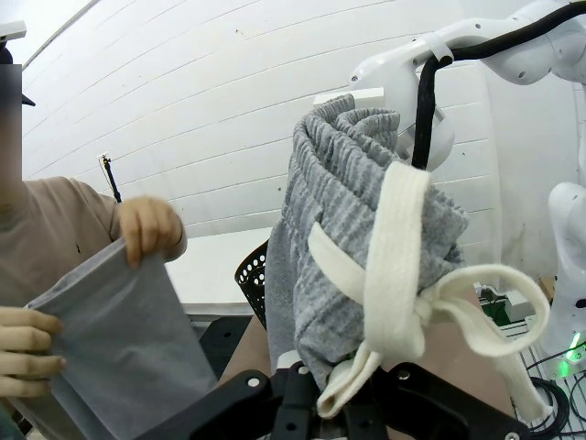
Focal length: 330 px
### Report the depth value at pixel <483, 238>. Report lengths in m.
1.638 m

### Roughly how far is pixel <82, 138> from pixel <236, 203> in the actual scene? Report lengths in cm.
132.6 cm

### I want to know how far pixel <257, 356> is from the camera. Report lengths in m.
0.721 m

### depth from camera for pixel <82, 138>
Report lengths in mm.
2044 mm

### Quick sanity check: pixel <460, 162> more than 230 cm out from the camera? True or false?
false

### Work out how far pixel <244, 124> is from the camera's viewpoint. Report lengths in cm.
174.7 cm

